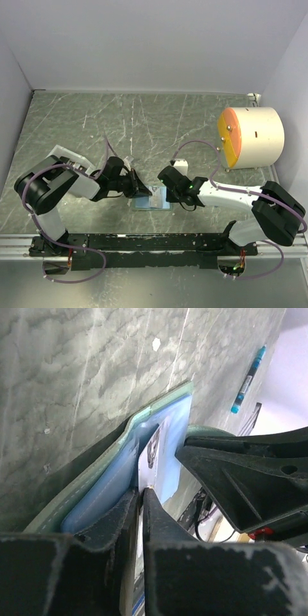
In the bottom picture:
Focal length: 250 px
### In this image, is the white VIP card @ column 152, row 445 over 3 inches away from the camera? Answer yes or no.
Yes.

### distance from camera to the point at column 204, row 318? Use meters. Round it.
Approx. 0.17 meters.

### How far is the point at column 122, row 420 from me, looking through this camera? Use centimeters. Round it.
Approx. 13 centimeters.

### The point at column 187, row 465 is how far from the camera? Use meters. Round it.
Approx. 0.20 meters.

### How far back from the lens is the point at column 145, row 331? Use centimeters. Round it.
Approx. 12 centimeters.

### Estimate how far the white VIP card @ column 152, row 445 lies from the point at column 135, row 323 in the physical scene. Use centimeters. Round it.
Approx. 7 centimeters.

